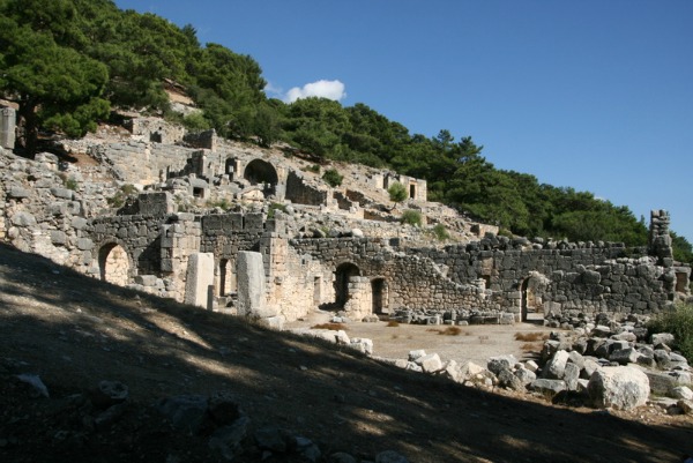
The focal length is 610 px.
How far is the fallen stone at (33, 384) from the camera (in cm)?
434.8
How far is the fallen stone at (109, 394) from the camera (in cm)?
427.3
